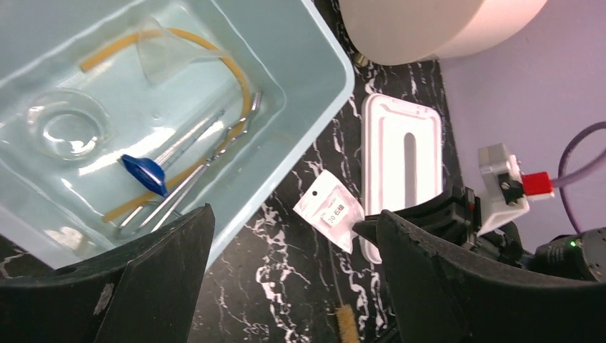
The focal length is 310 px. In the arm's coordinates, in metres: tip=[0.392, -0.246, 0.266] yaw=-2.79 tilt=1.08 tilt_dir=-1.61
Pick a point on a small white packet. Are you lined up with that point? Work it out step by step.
Small white packet: at (329, 207)
Where the gripper would land, going straight down: (170, 203)
Error right in the picture ~ 0.139 m
Error up in the picture ~ -0.004 m
Picture right, in the arm's axes = (cos(yaw), sin(yaw)) = (cos(-2.79), sin(-2.79)) = (-0.939, -0.344)
Picture up, in the arm's axes = (-sin(yaw), cos(yaw)) = (0.344, -0.939)
Move = error right * picture right + error up * picture up = 0.139 * (-0.939, -0.344) + (-0.004) * (0.344, -0.939) = (-0.132, -0.044) m
Goal = tip + move = (0.392, -0.246) + (-0.132, -0.044) = (0.260, -0.290) m
Distance to move = sqrt((-0.132)**2 + (-0.044)**2) = 0.139 m
Lined up (within 0.02 m)? 0.139 >= 0.02, so no
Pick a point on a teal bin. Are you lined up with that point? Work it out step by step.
Teal bin: at (127, 114)
Where the gripper would land, going straight down: (170, 203)
Error right in the picture ~ -0.047 m
Error up in the picture ~ 0.094 m
Picture right, in the arm's axes = (cos(yaw), sin(yaw)) = (cos(-2.79), sin(-2.79)) = (-0.939, -0.344)
Picture up, in the arm's axes = (-sin(yaw), cos(yaw)) = (0.344, -0.939)
Move = error right * picture right + error up * picture up = -0.047 * (-0.939, -0.344) + 0.094 * (0.344, -0.939) = (0.076, -0.072) m
Goal = tip + move = (0.392, -0.246) + (0.076, -0.072) = (0.468, -0.318) m
Distance to move = sqrt(0.076**2 + (-0.072)**2) = 0.105 m
Lined up (within 0.02 m)? 0.105 >= 0.02, so no
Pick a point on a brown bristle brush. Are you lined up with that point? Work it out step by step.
Brown bristle brush: at (346, 318)
Where the gripper would land, going straight down: (170, 203)
Error right in the picture ~ 0.257 m
Error up in the picture ~ -0.179 m
Picture right, in the arm's axes = (cos(yaw), sin(yaw)) = (cos(-2.79), sin(-2.79)) = (-0.939, -0.344)
Picture up, in the arm's axes = (-sin(yaw), cos(yaw)) = (0.344, -0.939)
Move = error right * picture right + error up * picture up = 0.257 * (-0.939, -0.344) + (-0.179) * (0.344, -0.939) = (-0.303, 0.080) m
Goal = tip + move = (0.392, -0.246) + (-0.303, 0.080) = (0.089, -0.166) m
Distance to move = sqrt((-0.303)**2 + 0.080**2) = 0.313 m
Lined up (within 0.02 m)? 0.313 >= 0.02, so no
